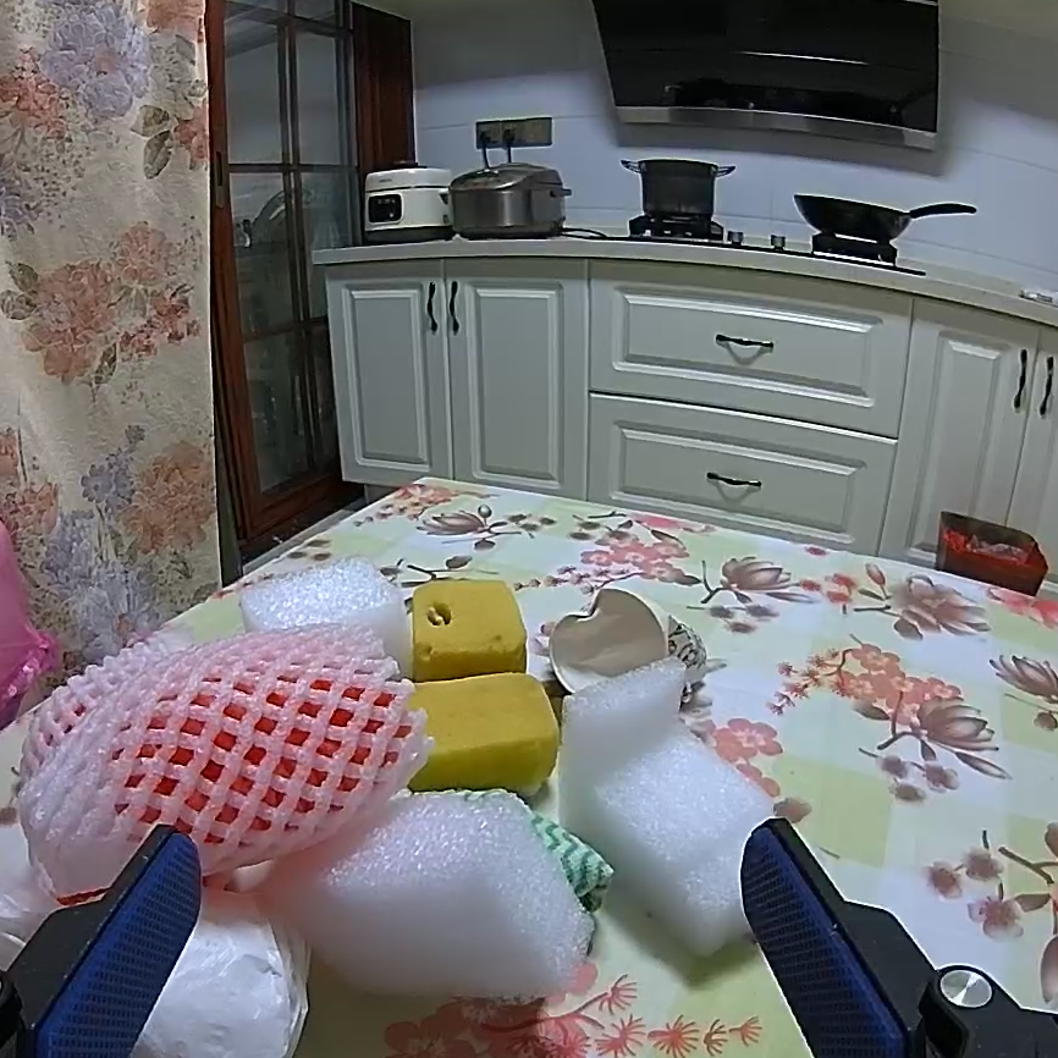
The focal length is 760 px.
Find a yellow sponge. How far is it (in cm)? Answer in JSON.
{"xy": [464, 620], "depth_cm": 36.6}
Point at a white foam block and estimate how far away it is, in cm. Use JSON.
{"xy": [444, 896], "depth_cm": 17.2}
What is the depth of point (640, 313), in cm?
156.7
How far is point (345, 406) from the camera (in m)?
2.061
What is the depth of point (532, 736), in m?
0.286
